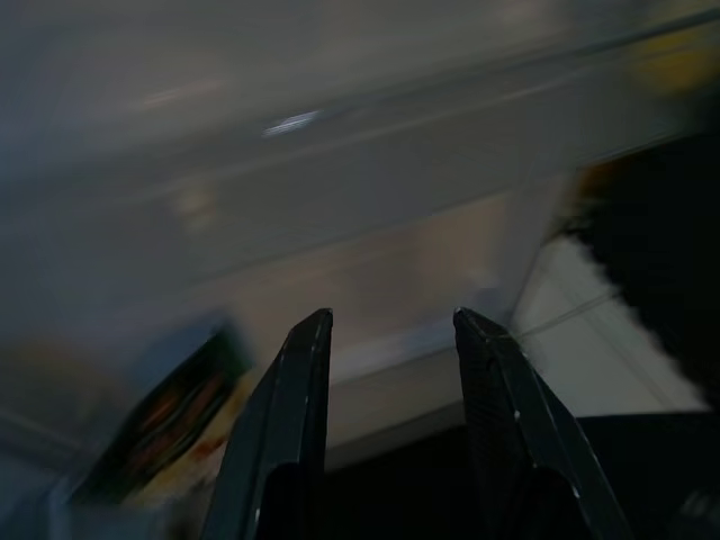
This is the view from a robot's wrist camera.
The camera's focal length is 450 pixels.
What is the distance between the camera and the surface at (557, 297) (cm)? Just the number.
Answer: 89.6
Which would the camera see as farther away: the surface at (505, 458) or the surface at (199, 444)?
Answer: surface at (199, 444)
Checking: how far is the surface at (286, 407) from my camera right now (cm)? Just the number.
Answer: 7.3
Is the distance from the camera to the surface at (546, 449) smaller than the distance from the camera to the surface at (618, 240)? (Y/N)
Answer: Y
what's the real distance the surface at (557, 297) to the surface at (505, 458)
Answer in cm. Just the number.
Answer: 90.1
